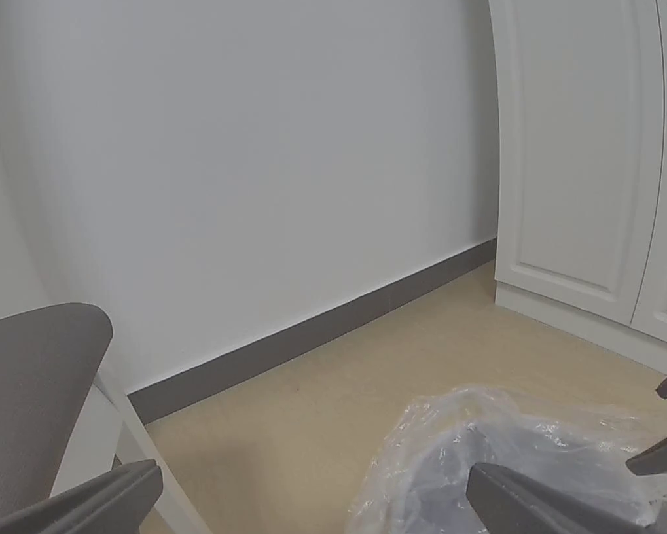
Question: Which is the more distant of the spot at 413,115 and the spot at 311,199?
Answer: The spot at 413,115.

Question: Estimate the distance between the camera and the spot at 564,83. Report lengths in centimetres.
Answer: About 63.9 cm.

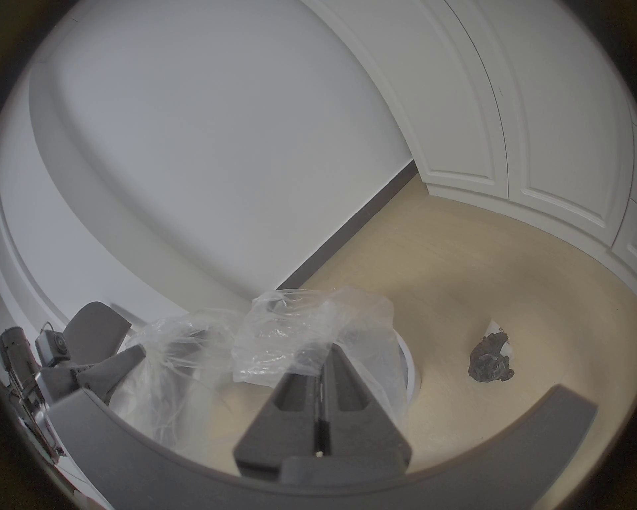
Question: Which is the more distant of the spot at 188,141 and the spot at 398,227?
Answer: The spot at 398,227.

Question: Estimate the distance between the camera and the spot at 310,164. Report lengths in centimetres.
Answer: About 70.5 cm.

